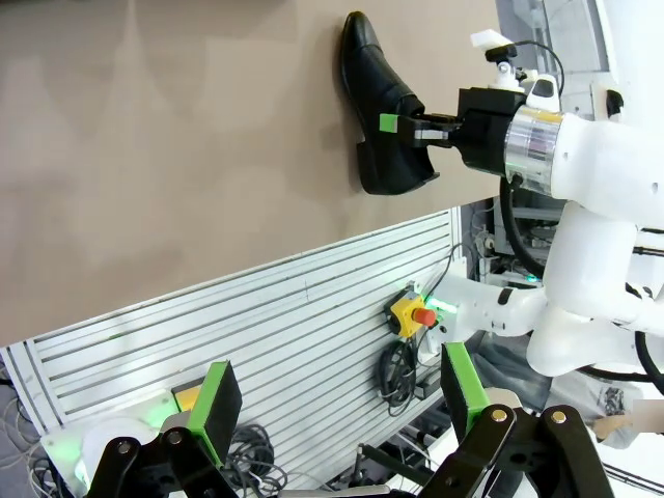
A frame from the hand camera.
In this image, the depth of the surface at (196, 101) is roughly 37.8 centimetres.
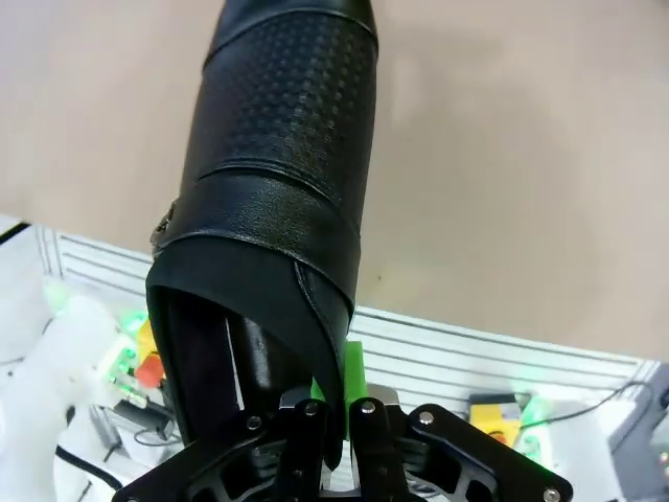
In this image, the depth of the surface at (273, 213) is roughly 10.9 centimetres.
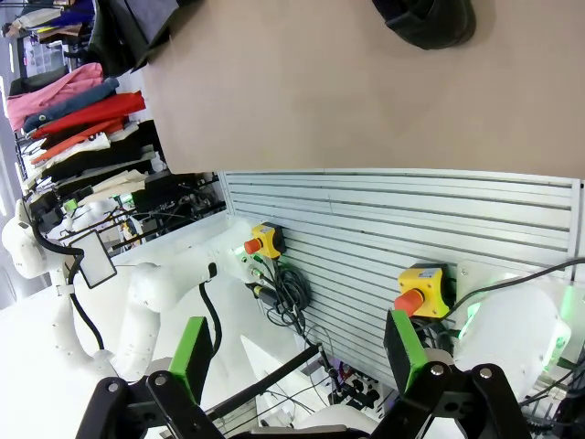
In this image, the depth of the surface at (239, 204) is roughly 105.7 centimetres.
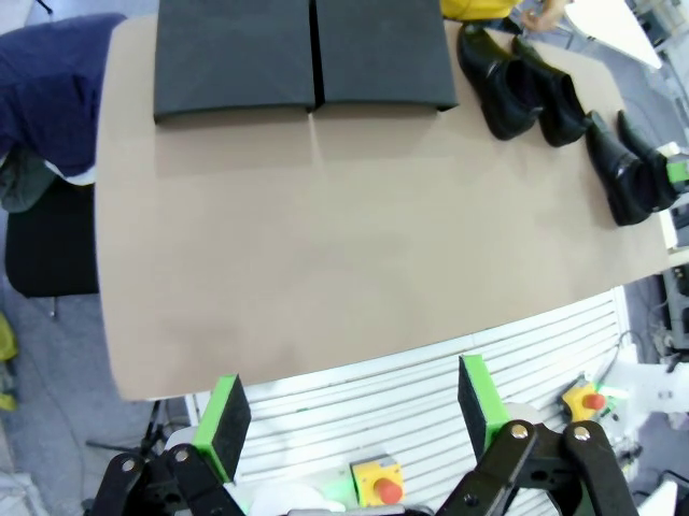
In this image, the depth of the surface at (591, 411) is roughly 68.8 centimetres.
